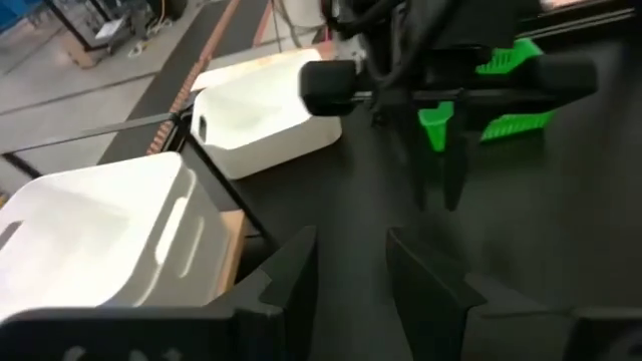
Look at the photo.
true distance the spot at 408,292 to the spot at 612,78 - 19 in
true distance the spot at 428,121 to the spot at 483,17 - 8 in
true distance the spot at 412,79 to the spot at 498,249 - 7 in
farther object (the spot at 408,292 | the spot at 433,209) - The spot at 433,209
